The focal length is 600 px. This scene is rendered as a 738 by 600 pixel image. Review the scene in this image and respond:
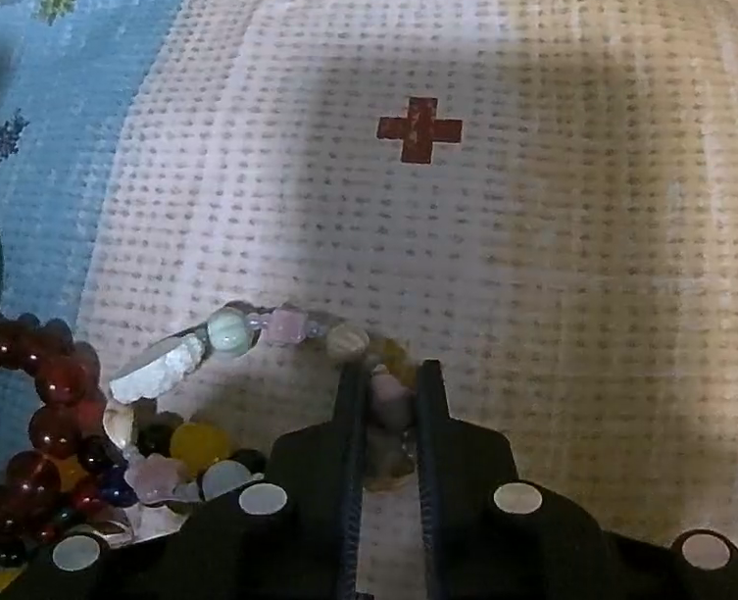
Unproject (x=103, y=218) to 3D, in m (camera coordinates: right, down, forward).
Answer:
(-0.073, -0.021, 0.152)

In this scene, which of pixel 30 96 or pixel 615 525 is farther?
pixel 30 96

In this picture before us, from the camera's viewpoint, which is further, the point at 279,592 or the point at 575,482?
the point at 575,482

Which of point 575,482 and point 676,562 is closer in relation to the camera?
point 676,562

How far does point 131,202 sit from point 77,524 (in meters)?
0.084

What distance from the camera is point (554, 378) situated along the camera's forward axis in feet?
0.396

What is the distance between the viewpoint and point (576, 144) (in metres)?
0.134

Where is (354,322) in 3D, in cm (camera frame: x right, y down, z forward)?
(-0.3, 0.5, 13.2)

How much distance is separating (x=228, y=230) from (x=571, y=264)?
0.265 ft

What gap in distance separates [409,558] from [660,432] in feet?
0.189

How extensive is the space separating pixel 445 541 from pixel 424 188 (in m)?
0.086

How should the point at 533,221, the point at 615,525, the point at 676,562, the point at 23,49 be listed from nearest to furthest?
the point at 676,562 → the point at 615,525 → the point at 533,221 → the point at 23,49

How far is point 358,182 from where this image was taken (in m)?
0.141

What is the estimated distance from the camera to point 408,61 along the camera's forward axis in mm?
149

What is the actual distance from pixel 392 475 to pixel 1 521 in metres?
0.094

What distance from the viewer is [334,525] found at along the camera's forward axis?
7.4 cm

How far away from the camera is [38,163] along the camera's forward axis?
0.540ft

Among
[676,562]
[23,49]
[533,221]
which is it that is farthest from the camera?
[23,49]

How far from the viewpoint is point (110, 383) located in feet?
0.435

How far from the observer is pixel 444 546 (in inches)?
2.84

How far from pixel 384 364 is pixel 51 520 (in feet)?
0.293

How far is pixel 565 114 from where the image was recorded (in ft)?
0.447

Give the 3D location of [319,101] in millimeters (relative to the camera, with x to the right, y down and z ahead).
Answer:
(-13, -51, 150)
